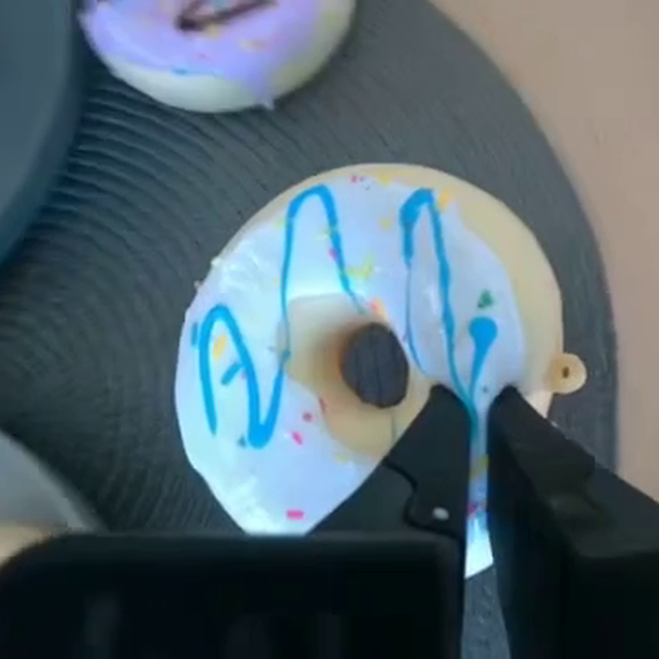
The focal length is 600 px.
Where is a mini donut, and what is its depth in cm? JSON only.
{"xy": [213, 55], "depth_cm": 16.0}
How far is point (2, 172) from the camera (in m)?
0.185
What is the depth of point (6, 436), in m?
0.157
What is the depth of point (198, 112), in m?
0.187
